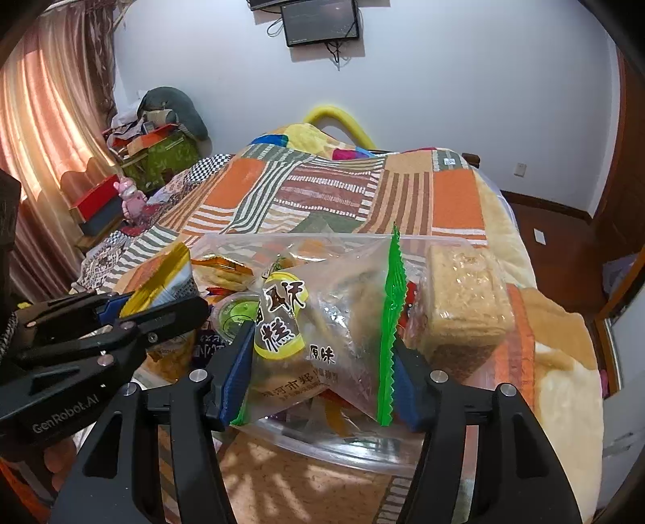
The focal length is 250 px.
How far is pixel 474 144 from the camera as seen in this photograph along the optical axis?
3.679 feet

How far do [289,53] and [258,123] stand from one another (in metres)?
0.510

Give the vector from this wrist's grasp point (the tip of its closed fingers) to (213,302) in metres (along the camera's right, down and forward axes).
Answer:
(-0.079, -0.010, 0.049)

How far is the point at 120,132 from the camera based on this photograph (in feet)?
3.766

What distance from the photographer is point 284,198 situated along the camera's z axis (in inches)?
19.66

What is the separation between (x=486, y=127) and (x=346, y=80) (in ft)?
2.795

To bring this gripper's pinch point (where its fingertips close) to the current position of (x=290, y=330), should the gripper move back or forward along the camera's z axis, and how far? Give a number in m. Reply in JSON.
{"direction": "back", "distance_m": 0.034}

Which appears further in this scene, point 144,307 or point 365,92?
point 365,92

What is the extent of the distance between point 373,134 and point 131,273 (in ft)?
4.528

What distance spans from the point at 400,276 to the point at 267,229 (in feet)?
1.291

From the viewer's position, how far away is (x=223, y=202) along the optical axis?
56.7cm

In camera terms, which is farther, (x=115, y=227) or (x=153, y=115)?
(x=153, y=115)

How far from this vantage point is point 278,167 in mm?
590

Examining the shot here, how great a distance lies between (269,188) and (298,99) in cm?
105.4

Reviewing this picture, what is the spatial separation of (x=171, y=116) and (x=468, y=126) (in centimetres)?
183.7

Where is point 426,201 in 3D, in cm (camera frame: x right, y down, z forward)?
(21.9, -13.1, 44.4)

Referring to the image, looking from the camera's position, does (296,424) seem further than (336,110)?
No

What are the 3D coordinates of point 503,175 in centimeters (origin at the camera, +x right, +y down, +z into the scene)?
(120.5, -58.9, 117.9)

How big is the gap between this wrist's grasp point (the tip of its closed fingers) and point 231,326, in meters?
0.058

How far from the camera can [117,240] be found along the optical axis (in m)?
0.714

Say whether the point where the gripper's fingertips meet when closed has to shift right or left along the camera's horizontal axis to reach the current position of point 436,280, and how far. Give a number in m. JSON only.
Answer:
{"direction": "right", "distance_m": 0.048}

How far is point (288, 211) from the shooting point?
19.07 inches

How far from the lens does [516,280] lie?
28.8cm

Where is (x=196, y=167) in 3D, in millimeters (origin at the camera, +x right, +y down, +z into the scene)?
(-529, -450, 961)

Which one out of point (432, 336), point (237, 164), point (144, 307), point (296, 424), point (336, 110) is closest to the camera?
point (432, 336)

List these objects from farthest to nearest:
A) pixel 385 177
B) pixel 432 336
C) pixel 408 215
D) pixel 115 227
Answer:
pixel 115 227, pixel 385 177, pixel 408 215, pixel 432 336

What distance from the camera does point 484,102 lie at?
91.1 centimetres
